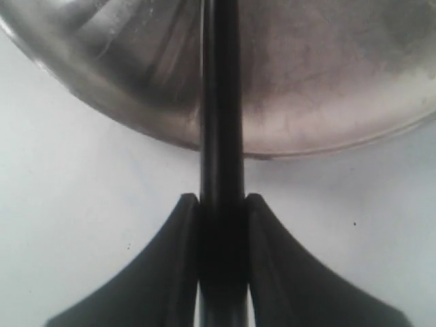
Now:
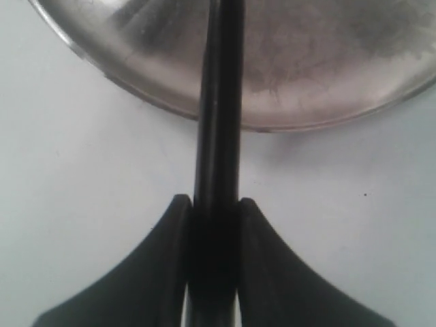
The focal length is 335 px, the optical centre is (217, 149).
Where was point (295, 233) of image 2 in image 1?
hidden
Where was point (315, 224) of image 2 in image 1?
hidden
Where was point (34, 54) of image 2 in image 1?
out of view
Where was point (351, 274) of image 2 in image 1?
hidden
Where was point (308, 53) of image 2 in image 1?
[302, 63]
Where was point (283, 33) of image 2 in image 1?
[272, 37]
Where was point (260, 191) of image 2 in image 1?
hidden
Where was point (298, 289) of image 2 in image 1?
on the gripper
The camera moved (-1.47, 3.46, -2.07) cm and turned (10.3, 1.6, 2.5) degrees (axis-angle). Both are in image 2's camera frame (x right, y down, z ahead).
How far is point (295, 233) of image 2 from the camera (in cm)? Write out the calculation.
Match in image 1: hidden, so can't triangulate
Depth ≈ 16.6 cm
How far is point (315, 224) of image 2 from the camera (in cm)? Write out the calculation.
Match in image 1: hidden, so can't triangulate
Depth ≈ 16.6 cm
